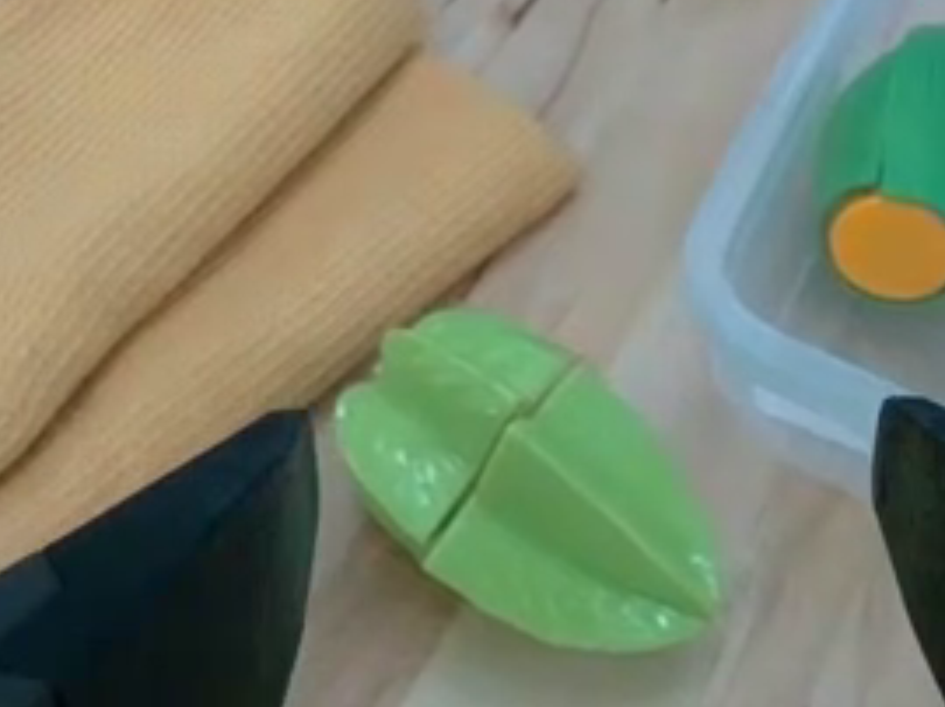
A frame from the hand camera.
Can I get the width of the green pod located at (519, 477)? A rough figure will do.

47 mm

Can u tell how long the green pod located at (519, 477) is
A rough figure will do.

77 mm

